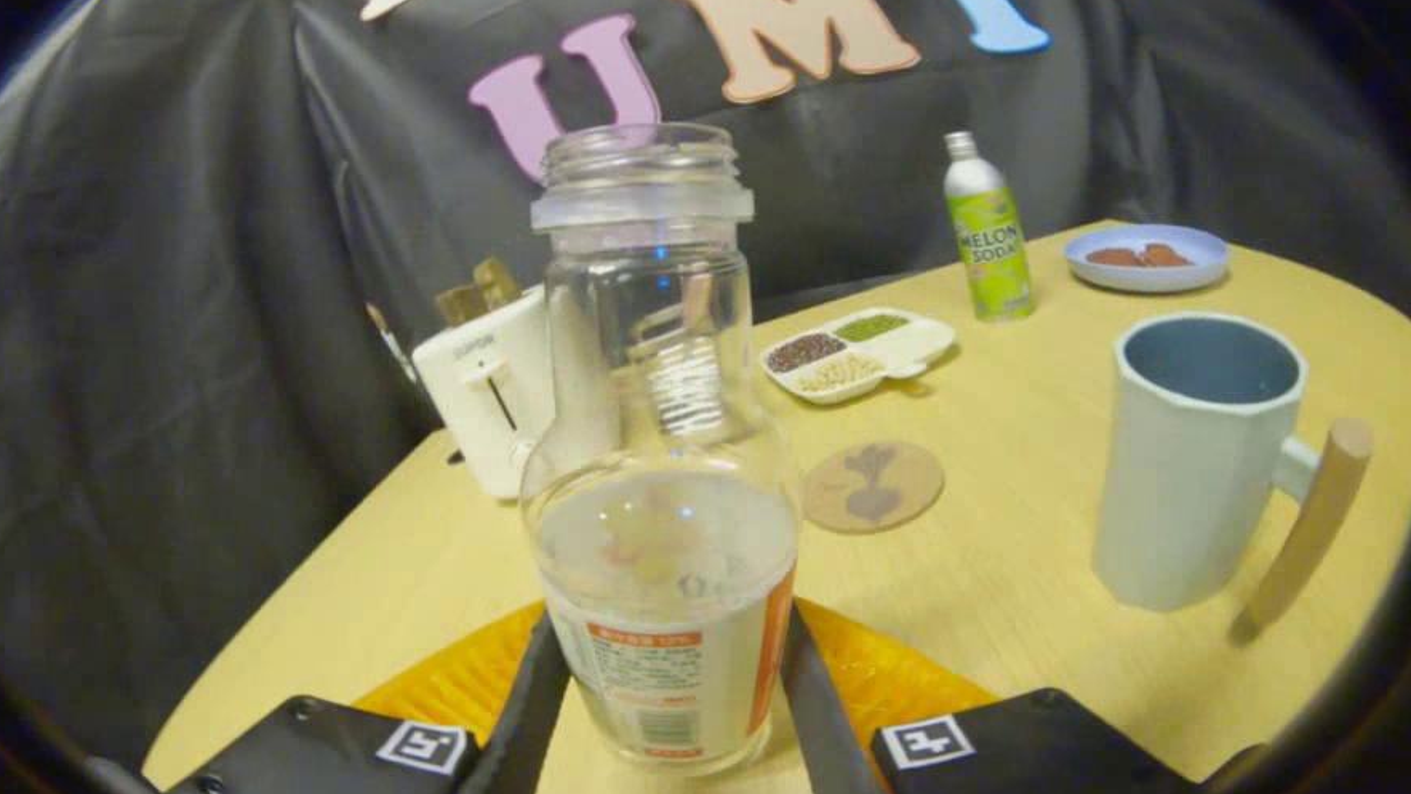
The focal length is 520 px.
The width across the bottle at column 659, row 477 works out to 5.1cm.
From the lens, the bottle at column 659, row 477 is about 9.4cm away.
